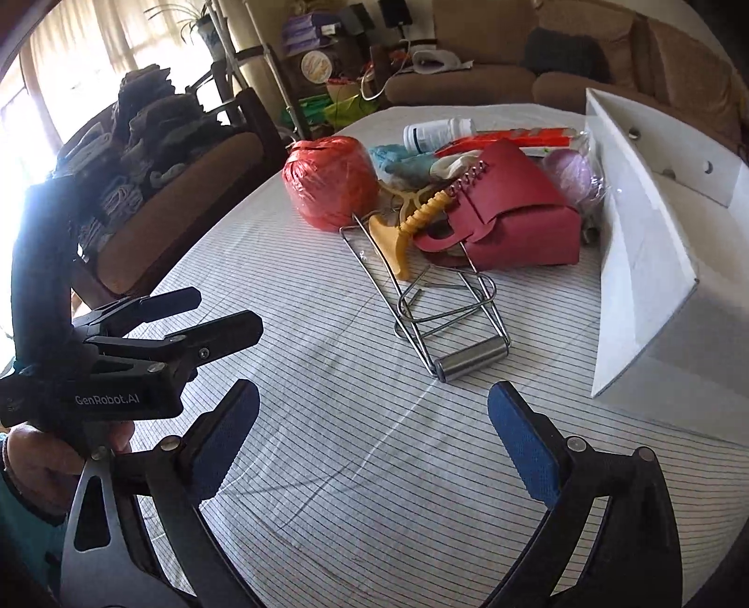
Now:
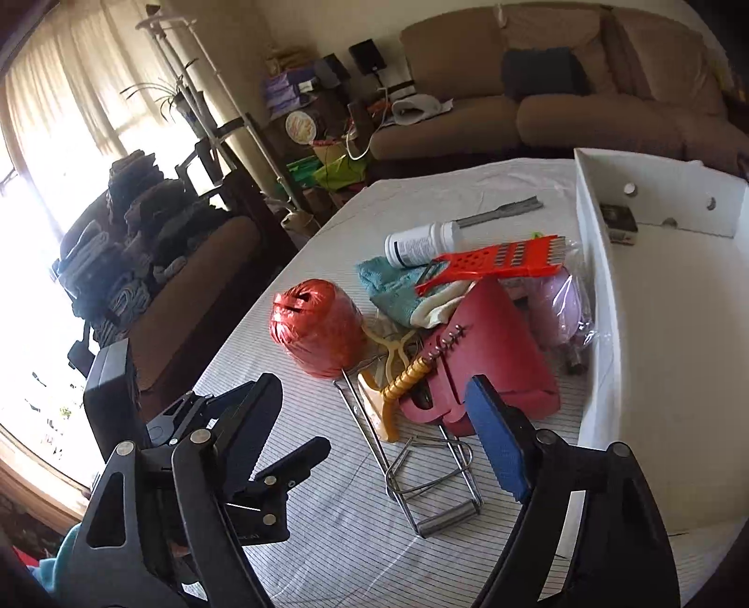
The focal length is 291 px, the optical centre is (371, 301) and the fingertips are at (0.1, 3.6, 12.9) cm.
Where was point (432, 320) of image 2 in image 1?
[452, 169]
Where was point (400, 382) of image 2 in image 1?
[419, 214]
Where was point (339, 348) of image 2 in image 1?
[354, 189]
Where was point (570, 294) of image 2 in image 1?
[582, 164]
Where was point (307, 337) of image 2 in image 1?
[326, 168]
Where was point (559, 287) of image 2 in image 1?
[572, 160]
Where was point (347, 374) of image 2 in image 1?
[358, 218]
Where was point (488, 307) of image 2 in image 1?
[508, 155]
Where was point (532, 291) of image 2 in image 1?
[545, 164]
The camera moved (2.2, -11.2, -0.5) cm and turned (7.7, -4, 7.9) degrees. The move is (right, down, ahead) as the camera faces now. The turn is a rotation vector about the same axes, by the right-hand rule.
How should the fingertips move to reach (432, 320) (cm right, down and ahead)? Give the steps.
Match in image 1: (452, 169)
Lens distortion: too large to triangulate
Estimated depth ≈ 24.6 cm
Right of the camera = (x − centre x) × depth / focal length = (432 − 371) × 24.6 / 291 = 5.2 cm
Down from the camera = (y − centre y) × depth / focal length = (320 − 301) × 24.6 / 291 = 1.6 cm
From the fingertips = (right, down, depth) − fingertips = (5.2, 1.6, 24.6) − (0.1, 3.6, 12.9) = (5.1, -2.0, 11.7) cm
Between the fingers? no
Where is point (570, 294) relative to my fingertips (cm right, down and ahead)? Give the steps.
Match in image 1: (582, 164)
Lens distortion: too large to triangulate
Estimated depth ≈ 18.4 cm
Right of the camera ≈ 15.2 cm
Down from the camera ≈ -0.6 cm
From the fingertips = (right, down, depth) − fingertips = (15.2, -0.6, 18.4) − (0.1, 3.6, 12.9) = (15.1, -4.2, 5.5) cm
Between the fingers? no
